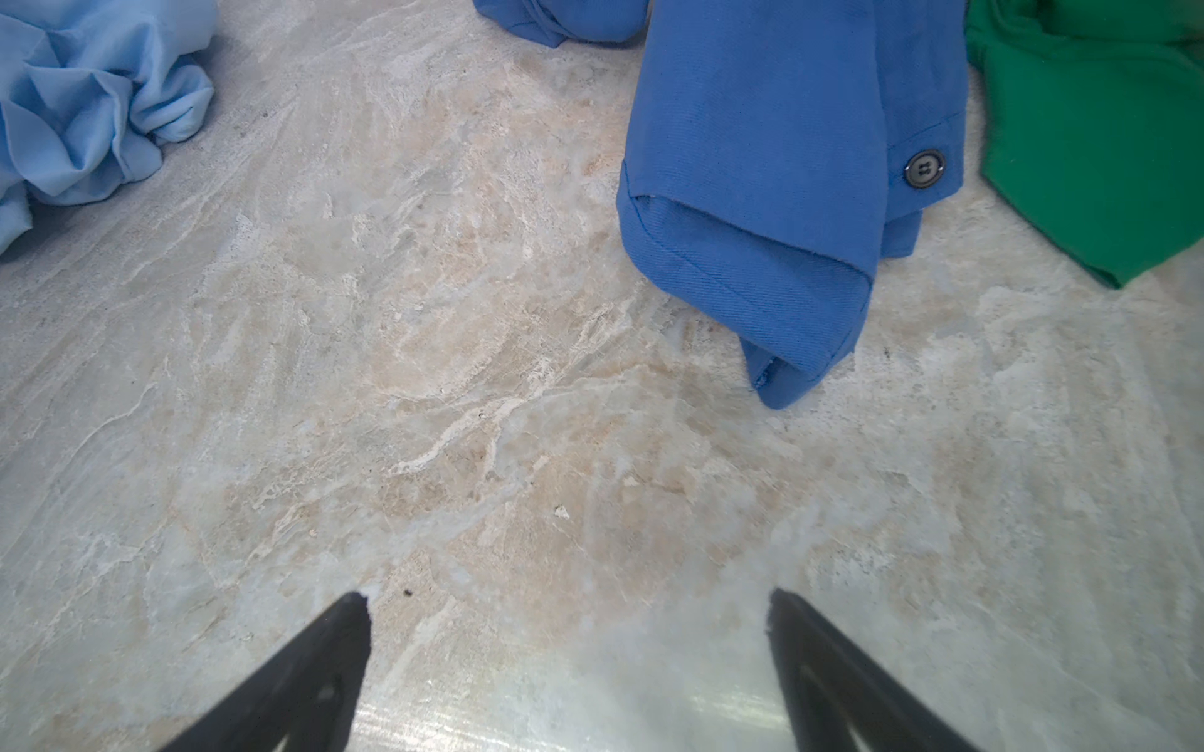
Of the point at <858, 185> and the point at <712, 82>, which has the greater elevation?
The point at <712, 82>

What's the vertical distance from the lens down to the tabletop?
About 24.8 centimeters

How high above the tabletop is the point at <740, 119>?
About 8.8 centimeters

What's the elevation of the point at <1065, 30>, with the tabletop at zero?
About 2.0 centimeters

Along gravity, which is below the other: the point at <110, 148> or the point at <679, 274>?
The point at <110, 148>

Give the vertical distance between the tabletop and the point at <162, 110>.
About 2.6 centimeters

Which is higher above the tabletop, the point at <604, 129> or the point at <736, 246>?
The point at <736, 246>

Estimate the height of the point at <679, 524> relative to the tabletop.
About 0.0 centimeters

